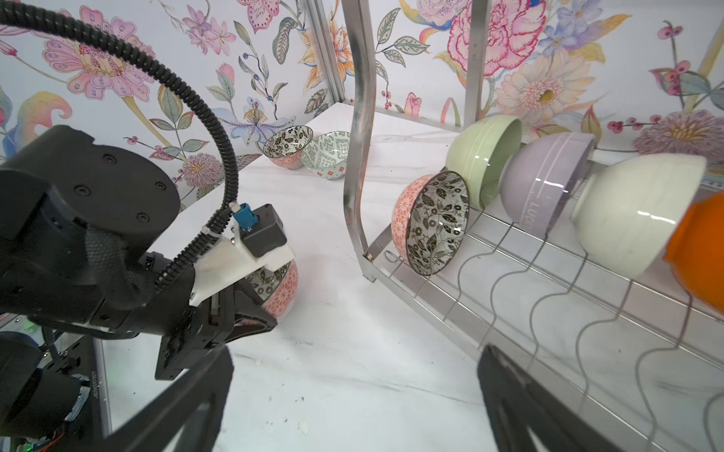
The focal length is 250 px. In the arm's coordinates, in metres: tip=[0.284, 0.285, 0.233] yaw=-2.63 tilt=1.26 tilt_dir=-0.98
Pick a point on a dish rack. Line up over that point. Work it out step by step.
Dish rack: pixel (652, 410)
Where the gripper would land: (400, 434)
Error right in the picture ≈ 0.216 m
Error up in the picture ≈ 0.009 m
Picture right, in the arm's axes = (cos(yaw), sin(yaw)) = (cos(-2.63), sin(-2.63)) = (-0.872, -0.490)
Picture up, in the arm's axes = (-sin(yaw), cos(yaw)) = (0.490, -0.872)
Move = error right × picture right + error up × picture up = 0.216 × (-0.872, -0.490) + 0.009 × (0.490, -0.872) = (-0.184, -0.114) m
New position = tip + move = (0.284, 0.285) + (-0.184, -0.114) = (0.100, 0.171) m
Distance to move = √((-0.184)² + (-0.114)²) = 0.216 m
Lined up before the move (within 0.02 m)? 0.216 ≥ 0.02, so no
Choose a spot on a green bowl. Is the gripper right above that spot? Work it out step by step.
Green bowl: pixel (481, 149)
Where the gripper would land: (400, 434)
Error right in the picture ≈ 0.134 m
Error up in the picture ≈ 0.223 m
Picture right, in the arm's axes = (cos(yaw), sin(yaw)) = (cos(-2.63), sin(-2.63)) = (-0.872, -0.490)
Picture up, in the arm's axes = (-sin(yaw), cos(yaw)) = (0.490, -0.872)
Move = error right × picture right + error up × picture up = 0.134 × (-0.872, -0.490) + 0.223 × (0.490, -0.872) = (-0.008, -0.260) m
New position = tip + move = (0.284, 0.285) + (-0.008, -0.260) = (0.276, 0.025) m
Distance to move = √((-0.008)² + (-0.260)²) = 0.260 m
Lined up (within 0.02 m)? 0.260 ≥ 0.02, so no
